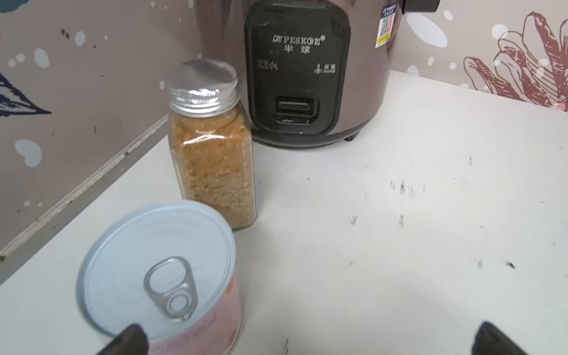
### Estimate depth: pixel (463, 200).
28.6 cm.

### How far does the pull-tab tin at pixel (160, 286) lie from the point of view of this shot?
16.7 cm.

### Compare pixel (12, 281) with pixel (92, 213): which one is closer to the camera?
Pixel (12, 281).

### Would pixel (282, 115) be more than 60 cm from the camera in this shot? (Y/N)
N.

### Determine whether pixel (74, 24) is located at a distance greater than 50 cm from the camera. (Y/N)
N.

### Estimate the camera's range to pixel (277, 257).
24.8 cm.

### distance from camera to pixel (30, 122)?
29.1 cm.

